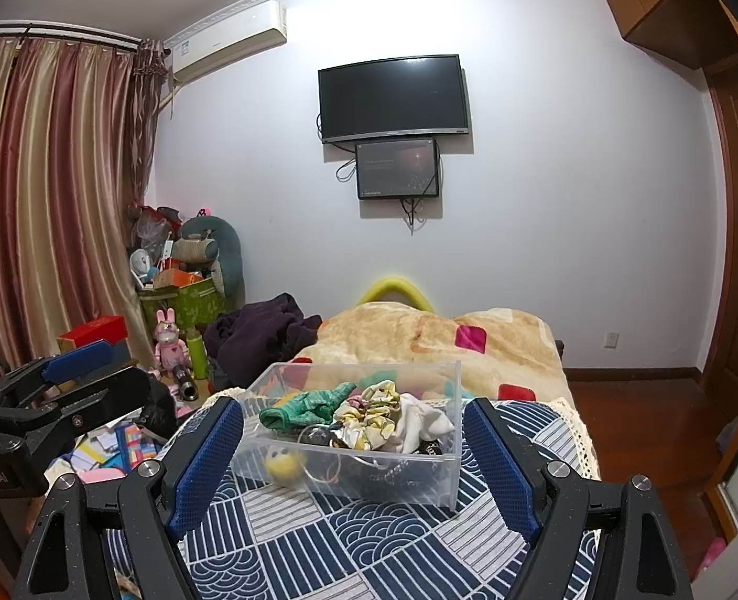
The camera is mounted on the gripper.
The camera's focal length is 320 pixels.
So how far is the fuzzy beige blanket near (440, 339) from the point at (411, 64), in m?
1.353
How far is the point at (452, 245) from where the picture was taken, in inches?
61.9
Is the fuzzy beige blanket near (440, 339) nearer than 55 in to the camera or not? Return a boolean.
True
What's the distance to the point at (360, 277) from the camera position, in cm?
173.7
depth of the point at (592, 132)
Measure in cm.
121.0
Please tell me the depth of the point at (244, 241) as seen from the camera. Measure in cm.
183.5
